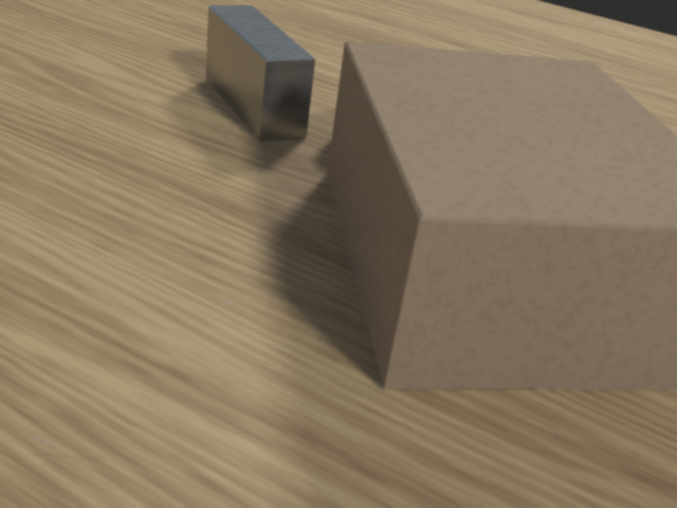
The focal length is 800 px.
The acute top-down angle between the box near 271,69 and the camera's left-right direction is 64°.
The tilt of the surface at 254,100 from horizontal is 90°.
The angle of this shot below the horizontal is 32°.
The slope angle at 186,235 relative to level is 0°.
